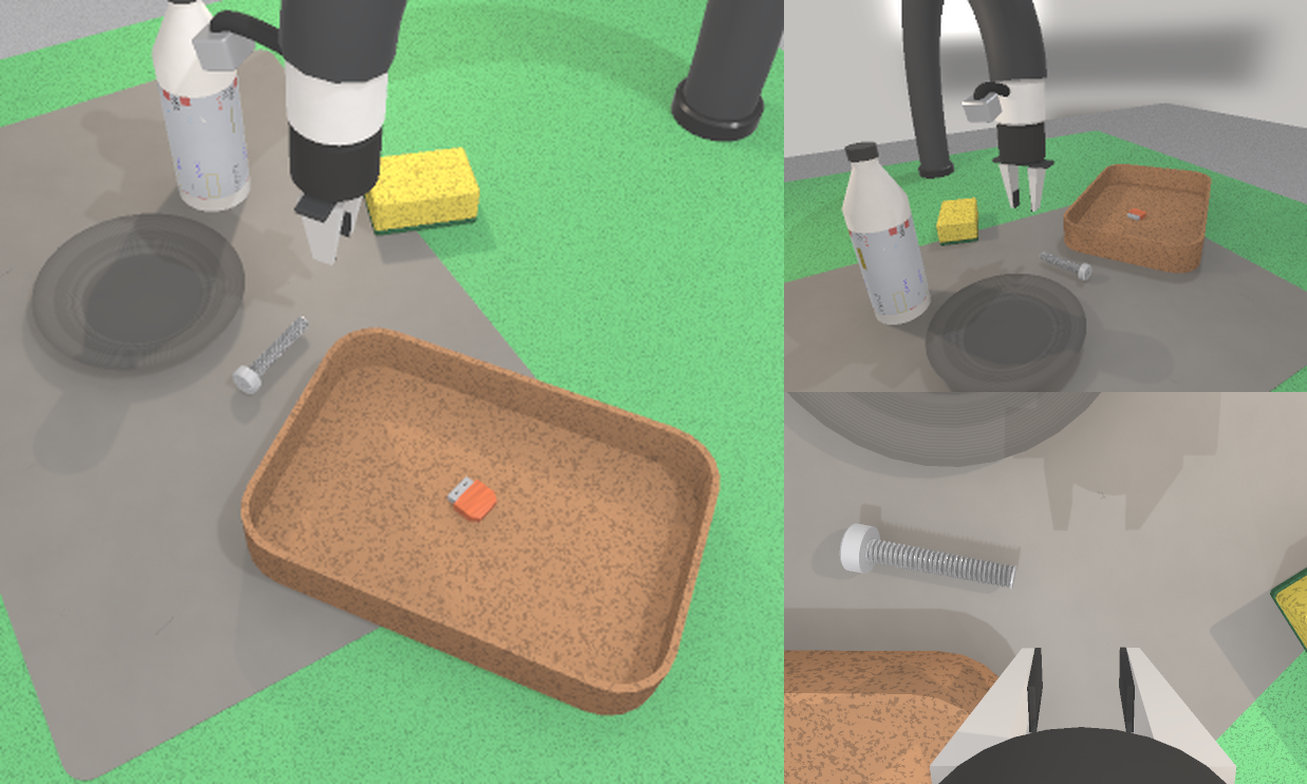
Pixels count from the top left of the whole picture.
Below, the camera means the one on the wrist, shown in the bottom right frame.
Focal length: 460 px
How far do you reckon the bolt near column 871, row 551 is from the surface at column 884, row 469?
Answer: 4 cm
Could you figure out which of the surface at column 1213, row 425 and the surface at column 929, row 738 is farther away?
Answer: the surface at column 929, row 738
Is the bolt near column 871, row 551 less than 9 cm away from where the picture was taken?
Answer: nope
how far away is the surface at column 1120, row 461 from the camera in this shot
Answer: 21 cm
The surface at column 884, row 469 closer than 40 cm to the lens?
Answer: yep
